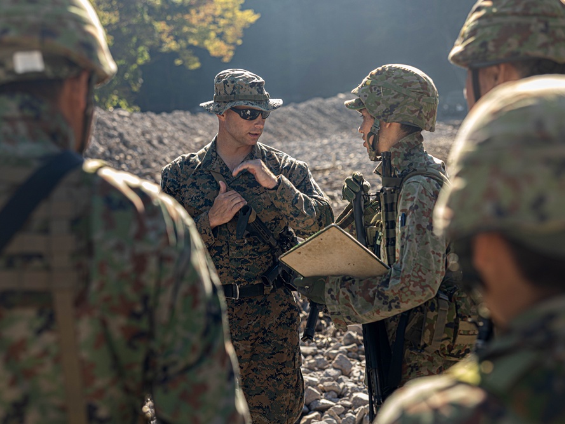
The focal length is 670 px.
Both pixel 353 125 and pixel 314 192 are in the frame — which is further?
pixel 353 125

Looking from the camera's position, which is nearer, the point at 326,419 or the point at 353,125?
the point at 326,419

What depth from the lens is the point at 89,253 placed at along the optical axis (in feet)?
5.52

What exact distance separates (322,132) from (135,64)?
983cm

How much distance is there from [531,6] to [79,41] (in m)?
1.72

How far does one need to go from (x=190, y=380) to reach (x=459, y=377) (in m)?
0.70

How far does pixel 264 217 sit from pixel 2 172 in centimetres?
259

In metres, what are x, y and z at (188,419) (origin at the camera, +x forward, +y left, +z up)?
(1.72, 0.24, -0.54)

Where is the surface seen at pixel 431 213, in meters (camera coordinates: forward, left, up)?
(2.95, -0.66, -0.01)

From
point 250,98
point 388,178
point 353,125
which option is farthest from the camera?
point 353,125

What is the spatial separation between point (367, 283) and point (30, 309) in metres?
1.78

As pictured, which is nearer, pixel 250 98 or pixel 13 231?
pixel 13 231

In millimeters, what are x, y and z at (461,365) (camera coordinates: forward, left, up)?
(1670, -444, -381)

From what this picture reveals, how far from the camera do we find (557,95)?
134cm

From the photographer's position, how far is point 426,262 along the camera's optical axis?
290 centimetres

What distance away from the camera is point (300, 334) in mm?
6496

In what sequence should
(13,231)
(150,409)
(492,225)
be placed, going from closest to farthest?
(492,225) < (13,231) < (150,409)

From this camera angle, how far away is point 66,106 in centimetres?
182

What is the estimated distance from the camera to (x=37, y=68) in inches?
68.7

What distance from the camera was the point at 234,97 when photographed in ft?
14.0

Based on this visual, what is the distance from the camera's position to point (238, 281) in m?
4.11

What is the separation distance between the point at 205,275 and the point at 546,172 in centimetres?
93

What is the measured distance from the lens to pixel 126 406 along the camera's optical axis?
1.76m
